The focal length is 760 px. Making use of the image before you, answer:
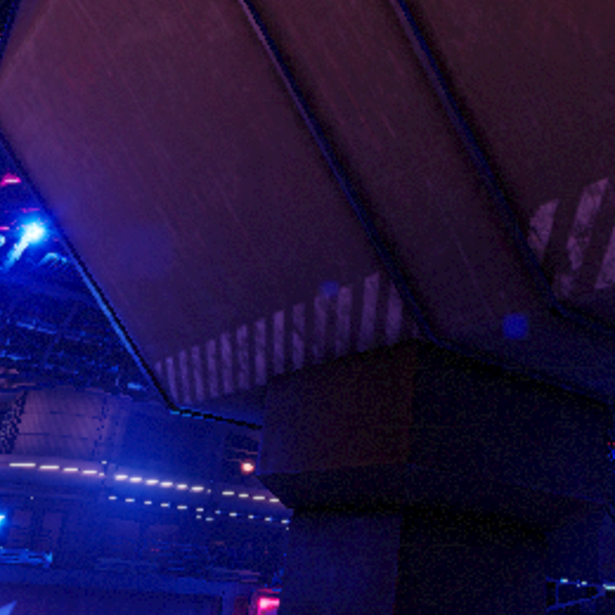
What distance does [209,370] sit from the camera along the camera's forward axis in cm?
1021

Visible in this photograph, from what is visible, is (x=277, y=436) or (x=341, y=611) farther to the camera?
(x=277, y=436)

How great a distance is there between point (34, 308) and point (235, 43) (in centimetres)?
1823

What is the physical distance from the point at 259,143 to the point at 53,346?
18.4 meters

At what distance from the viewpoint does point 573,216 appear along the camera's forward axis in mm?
5226

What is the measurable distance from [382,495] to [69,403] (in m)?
30.7

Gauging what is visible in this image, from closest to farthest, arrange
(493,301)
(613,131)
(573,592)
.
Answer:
(613,131)
(493,301)
(573,592)

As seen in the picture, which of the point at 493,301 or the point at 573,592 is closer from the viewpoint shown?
the point at 493,301

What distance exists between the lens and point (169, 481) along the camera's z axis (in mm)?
35809

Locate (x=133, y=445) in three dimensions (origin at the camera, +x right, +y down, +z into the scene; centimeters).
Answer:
(-779, 642, 3662)

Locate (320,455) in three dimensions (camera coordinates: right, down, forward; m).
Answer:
(0.18, 1.52, 7.83)

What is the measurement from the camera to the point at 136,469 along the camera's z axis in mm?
35335

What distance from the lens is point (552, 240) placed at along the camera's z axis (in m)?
5.45

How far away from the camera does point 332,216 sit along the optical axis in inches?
278

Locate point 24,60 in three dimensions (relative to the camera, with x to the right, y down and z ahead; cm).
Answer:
(-331, -297, 963)

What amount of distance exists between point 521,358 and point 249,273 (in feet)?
10.3

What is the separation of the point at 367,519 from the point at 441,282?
2.61m

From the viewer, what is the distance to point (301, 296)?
26.3 feet

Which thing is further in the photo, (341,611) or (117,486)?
(117,486)

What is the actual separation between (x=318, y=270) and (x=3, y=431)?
119ft

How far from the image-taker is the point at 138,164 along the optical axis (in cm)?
898

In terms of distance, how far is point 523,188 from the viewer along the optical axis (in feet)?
17.8

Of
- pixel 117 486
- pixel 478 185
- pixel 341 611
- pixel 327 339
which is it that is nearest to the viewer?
pixel 478 185
